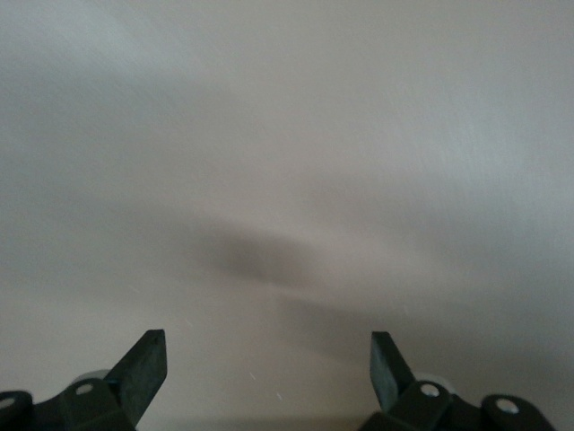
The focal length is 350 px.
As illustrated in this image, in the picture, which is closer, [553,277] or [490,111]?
[490,111]

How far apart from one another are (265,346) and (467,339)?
13.7cm

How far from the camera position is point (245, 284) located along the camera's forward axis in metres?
0.23

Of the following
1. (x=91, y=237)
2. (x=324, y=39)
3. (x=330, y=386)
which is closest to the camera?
(x=324, y=39)

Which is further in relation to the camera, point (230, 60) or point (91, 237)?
point (91, 237)

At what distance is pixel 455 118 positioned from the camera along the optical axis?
19.7 centimetres

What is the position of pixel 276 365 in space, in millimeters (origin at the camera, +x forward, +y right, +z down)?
(241, -9, 102)

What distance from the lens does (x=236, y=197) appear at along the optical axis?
0.21 meters

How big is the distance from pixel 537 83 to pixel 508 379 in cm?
19.4

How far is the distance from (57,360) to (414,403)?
0.25m

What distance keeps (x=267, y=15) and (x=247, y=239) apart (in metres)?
0.13

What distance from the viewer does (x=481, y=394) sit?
0.24 metres

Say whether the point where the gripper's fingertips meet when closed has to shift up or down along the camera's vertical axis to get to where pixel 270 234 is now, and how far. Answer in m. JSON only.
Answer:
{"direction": "up", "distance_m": 0.053}

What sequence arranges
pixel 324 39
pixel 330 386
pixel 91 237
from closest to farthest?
pixel 324 39
pixel 91 237
pixel 330 386

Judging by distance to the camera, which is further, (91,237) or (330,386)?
(330,386)

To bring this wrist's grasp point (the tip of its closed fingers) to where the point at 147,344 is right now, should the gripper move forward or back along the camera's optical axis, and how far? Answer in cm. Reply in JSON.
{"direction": "back", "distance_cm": 2.9}

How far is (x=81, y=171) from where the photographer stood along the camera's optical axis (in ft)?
0.68

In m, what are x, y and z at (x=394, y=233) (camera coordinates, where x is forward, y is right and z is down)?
(0.215, 0.065, 0.009)

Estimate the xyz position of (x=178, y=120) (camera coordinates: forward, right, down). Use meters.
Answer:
(0.200, -0.065, -0.057)

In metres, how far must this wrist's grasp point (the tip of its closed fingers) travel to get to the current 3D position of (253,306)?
0.07

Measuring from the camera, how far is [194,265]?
223 mm

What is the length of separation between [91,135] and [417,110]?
0.621 ft

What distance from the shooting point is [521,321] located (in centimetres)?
22.9

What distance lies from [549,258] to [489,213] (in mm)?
51

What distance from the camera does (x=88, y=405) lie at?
0.10 m

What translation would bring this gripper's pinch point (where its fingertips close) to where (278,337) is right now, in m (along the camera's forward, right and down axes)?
(0.071, 0.003, 0.017)

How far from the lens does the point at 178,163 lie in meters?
0.21
